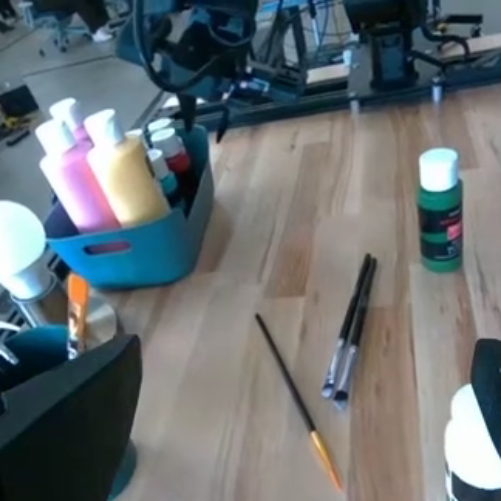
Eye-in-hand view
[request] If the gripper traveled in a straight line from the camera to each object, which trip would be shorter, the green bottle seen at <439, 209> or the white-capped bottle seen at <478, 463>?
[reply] the white-capped bottle
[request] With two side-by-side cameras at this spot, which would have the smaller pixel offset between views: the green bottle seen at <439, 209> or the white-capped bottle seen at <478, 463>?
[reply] the green bottle
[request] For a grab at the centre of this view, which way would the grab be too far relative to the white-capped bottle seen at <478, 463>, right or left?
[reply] left
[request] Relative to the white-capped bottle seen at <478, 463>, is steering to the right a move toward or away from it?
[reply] toward
